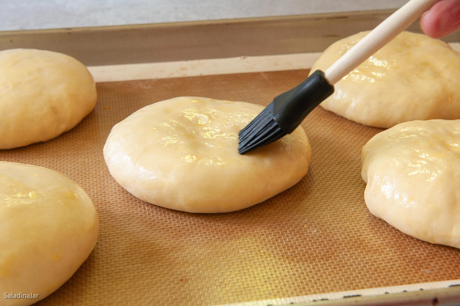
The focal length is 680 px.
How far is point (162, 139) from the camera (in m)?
0.386
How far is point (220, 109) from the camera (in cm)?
41.8
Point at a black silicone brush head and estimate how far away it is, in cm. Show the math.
Position in the image: (285, 113)
Opposite edges: (237, 150), (327, 80)
Span in pixels = √((327 − 237)² + (150 − 80)²) = 114 px
Real span ≈ 6.1 cm
Distance from the camera = focal length × real span / span in pixels = 680 × 6.1 / 114 = 36.4 cm
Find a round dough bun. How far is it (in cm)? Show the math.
Position in the image: (201, 156)
Opposite edges: (104, 148), (308, 165)
Span in pixels = √((308 − 104)² + (165 − 148)²) = 205 px
Real span ≈ 11.6 cm
Distance from the camera = focal length × real span / span in pixels = 680 × 11.6 / 205 = 38.5 cm
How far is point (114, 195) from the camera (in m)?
0.392
